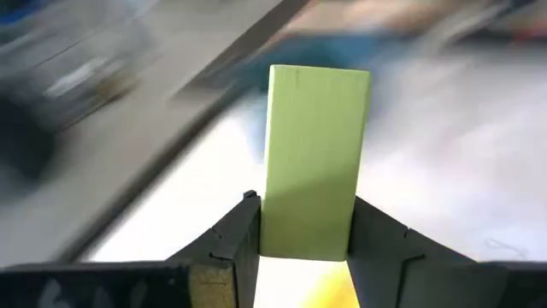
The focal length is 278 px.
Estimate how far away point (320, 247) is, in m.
0.092
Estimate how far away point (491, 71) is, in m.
0.459
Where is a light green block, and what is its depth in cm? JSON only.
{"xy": [315, 158], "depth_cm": 8.8}
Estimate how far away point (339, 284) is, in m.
0.260
